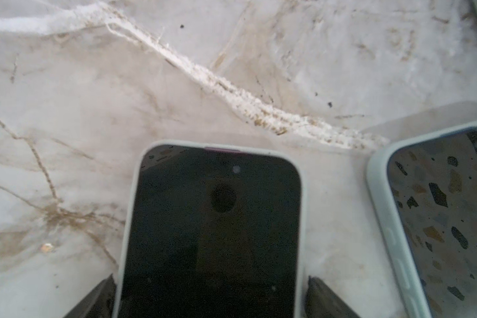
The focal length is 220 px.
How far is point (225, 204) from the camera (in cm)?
9.2
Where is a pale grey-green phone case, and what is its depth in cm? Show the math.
Location: (124, 242)
Edge pixels: (122, 250), (302, 267)
Apparent size = sqrt((302 - 122)^2 + (267 - 250)^2) = 181 px
Physical size ≈ 7.4 cm
Depth = focal length * physical size / apparent size = 220 * 7.4 / 181 = 9.0 cm
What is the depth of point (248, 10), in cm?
11.6
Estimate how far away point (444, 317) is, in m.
0.09
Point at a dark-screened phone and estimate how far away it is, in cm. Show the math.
Location: (207, 242)
Edge pixels: (123, 250), (298, 266)
Apparent size = sqrt((298 - 123)^2 + (266 - 250)^2) = 176 px
Physical size ≈ 7.2 cm
Depth = focal length * physical size / apparent size = 220 * 7.2 / 176 = 9.0 cm
